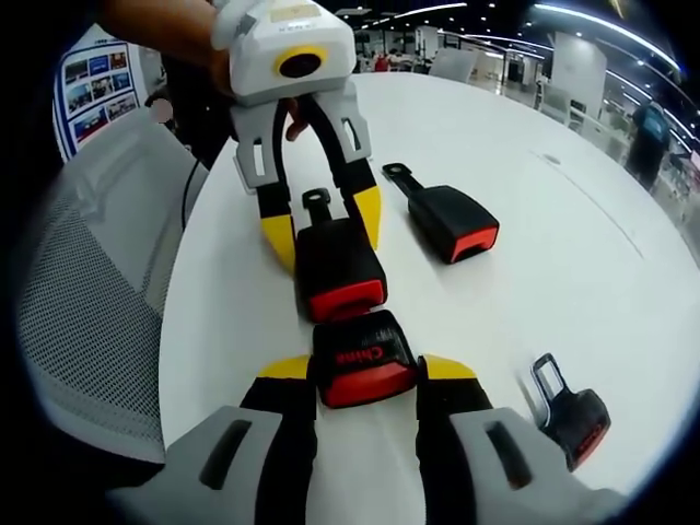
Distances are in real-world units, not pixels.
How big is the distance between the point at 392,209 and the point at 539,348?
174 millimetres

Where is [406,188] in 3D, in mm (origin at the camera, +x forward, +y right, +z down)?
(228, 51, -72)

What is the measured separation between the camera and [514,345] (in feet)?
0.387

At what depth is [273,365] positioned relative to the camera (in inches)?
3.54

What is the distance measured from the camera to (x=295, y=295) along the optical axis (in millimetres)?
159

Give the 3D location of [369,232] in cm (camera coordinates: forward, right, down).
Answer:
(17.4, 0.9, -1.9)

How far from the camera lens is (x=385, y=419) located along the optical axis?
0.101 meters

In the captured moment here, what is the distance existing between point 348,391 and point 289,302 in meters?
0.081

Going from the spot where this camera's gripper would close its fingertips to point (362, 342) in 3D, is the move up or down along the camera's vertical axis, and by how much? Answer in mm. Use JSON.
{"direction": "up", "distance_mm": 21}

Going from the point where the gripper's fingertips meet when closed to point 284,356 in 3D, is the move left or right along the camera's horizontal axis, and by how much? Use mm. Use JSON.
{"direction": "left", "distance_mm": 48}

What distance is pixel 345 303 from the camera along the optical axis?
0.128m

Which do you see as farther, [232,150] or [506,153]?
[232,150]

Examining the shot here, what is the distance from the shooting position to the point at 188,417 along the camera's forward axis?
0.095 meters

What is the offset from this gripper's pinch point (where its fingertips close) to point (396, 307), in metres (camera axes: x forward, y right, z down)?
(0.022, 0.022, -0.029)

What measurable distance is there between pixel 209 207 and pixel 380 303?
25.5 cm

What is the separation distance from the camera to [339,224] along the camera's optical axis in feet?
0.543

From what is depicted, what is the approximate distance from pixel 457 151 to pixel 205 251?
36.1cm

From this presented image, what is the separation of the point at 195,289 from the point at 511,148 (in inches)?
20.11

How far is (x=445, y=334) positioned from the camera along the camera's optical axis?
0.131 metres

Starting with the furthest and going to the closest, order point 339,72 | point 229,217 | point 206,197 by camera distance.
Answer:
point 206,197 > point 229,217 > point 339,72

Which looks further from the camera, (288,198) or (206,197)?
(206,197)

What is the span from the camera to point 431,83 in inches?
32.67

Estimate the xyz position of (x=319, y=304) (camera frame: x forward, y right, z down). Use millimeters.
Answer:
(125, -20, 26)

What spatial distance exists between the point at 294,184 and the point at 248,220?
2.89 inches

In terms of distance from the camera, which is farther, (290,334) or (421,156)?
(421,156)

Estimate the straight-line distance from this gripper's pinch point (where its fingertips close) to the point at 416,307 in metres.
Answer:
0.050

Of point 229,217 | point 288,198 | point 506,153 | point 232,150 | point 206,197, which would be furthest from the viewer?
point 232,150
